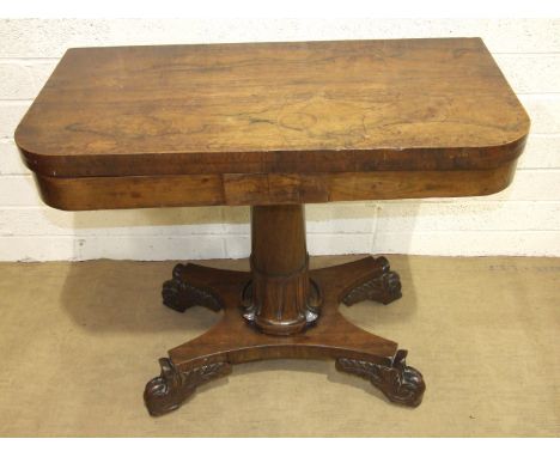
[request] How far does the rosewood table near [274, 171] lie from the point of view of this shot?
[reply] about 1.52 m
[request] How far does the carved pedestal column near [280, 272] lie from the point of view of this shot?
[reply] about 1.90 m
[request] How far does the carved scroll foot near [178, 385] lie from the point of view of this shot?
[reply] about 1.91 m
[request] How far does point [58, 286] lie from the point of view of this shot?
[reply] about 2.25 m
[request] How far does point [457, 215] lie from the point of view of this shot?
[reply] about 2.24 m
